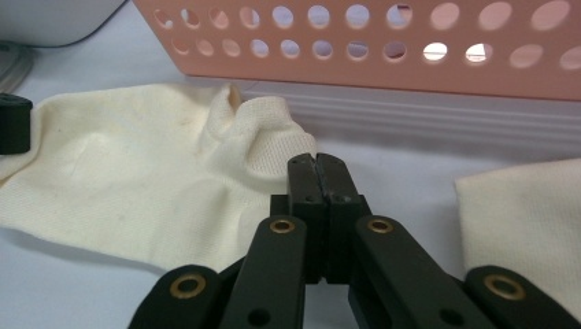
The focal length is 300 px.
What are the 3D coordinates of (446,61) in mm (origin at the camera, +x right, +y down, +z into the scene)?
(61, -40, 116)

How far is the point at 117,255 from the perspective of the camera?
100mm

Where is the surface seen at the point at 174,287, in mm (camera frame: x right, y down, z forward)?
(-21, 22, 54)

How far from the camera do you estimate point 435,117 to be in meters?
0.126

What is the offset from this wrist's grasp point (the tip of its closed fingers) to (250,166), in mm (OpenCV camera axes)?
(-22, -6, -14)

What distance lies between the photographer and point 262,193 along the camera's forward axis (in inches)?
3.92

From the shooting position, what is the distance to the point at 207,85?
16.4cm

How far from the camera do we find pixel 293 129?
10.1 cm

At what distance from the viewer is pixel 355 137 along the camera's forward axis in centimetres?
12.8

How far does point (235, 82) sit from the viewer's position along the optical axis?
0.161 metres

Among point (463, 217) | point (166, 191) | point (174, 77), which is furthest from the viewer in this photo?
point (174, 77)

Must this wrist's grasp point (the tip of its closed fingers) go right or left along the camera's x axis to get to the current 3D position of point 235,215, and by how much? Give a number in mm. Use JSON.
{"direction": "left", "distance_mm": 27}

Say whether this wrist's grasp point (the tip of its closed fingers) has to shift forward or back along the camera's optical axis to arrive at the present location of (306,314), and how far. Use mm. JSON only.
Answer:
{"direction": "back", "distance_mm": 17}

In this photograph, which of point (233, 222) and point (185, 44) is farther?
point (185, 44)

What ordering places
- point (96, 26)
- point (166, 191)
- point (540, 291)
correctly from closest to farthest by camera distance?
1. point (540, 291)
2. point (166, 191)
3. point (96, 26)

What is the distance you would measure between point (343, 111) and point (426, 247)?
68 millimetres

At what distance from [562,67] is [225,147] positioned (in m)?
0.122

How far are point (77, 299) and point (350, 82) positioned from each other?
144 millimetres

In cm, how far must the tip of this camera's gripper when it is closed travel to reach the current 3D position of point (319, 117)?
3.8

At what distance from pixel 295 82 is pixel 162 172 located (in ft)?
0.257

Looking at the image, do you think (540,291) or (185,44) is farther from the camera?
(185,44)

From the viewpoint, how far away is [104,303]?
10.9 centimetres

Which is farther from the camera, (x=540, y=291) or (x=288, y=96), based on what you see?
(x=288, y=96)

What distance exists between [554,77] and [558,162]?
0.045 metres

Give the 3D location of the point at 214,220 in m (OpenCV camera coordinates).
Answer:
(-0.024, 0.018, 0.096)

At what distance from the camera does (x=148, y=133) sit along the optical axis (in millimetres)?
128

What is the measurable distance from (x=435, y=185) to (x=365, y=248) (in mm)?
60
